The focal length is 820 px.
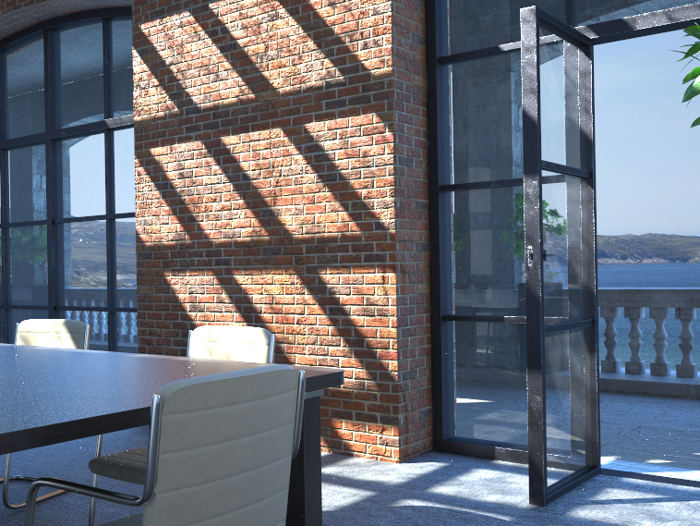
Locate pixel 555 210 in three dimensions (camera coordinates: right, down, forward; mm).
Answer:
(1072, -275, 4301)

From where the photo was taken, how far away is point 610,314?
318 inches

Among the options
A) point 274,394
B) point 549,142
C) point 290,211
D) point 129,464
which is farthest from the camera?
point 290,211

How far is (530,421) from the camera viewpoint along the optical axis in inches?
160

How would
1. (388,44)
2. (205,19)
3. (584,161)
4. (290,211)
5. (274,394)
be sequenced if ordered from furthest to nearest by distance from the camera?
1. (205,19)
2. (290,211)
3. (388,44)
4. (584,161)
5. (274,394)

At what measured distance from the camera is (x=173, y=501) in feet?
6.47

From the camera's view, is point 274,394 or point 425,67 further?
point 425,67

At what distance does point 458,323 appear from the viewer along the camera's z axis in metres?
5.25

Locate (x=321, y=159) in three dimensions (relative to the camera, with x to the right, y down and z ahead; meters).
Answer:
(-0.18, -0.67, 5.29)

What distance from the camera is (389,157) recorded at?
4988mm

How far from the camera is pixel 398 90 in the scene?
198 inches

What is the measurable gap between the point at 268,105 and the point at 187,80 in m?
0.84

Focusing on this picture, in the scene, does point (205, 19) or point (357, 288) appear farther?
point (205, 19)

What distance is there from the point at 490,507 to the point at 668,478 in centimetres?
117

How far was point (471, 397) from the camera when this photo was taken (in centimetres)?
520

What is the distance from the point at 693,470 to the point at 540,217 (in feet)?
6.08

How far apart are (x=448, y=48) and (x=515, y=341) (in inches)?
75.4

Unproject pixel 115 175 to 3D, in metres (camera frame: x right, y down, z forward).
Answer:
(-2.10, -0.79, 7.30)

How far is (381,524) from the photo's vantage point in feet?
12.4

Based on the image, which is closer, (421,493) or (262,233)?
(421,493)

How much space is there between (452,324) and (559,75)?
1.71 m

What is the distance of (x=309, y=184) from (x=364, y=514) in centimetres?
226

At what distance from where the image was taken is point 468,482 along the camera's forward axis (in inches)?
178
